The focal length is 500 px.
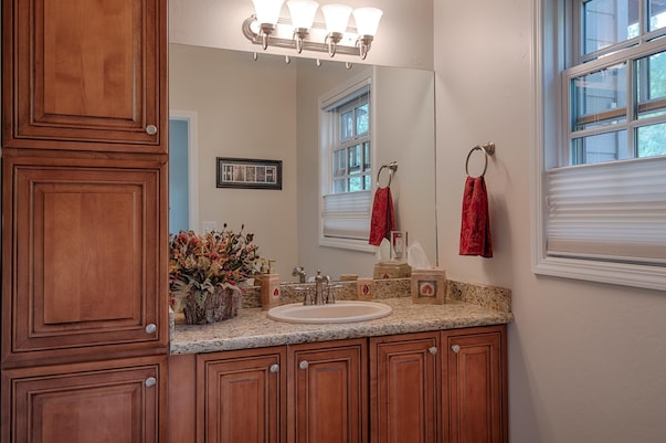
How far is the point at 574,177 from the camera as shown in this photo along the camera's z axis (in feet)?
5.96

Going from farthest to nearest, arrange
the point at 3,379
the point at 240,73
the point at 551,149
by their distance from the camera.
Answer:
the point at 240,73
the point at 551,149
the point at 3,379

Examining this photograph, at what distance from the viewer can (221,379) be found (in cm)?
174

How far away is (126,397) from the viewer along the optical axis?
1620 mm

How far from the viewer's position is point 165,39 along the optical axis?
166 centimetres

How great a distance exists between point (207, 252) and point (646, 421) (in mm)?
1612

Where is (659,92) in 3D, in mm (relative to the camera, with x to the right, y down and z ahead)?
(1057, -418, 1605)

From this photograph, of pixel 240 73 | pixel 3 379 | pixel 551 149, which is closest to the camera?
pixel 3 379

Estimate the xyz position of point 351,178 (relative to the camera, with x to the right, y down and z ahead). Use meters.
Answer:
(0.10, -0.22, 2.58)

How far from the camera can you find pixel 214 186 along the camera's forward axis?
2.29 meters

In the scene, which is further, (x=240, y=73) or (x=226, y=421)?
(x=240, y=73)

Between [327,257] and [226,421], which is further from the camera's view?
[327,257]

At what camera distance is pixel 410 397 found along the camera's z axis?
78.2 inches

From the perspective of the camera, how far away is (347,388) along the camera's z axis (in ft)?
6.23

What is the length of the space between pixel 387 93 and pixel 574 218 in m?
1.17

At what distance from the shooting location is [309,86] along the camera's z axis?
96.7 inches

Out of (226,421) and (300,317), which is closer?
(226,421)

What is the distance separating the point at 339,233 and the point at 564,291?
42.4 inches

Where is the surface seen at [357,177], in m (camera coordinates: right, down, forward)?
(0.13, -0.23, 2.58)

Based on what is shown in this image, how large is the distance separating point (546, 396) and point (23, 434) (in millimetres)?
1826

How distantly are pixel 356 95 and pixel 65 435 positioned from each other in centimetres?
189

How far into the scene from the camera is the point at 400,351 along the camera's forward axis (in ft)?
6.46

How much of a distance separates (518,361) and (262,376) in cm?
108
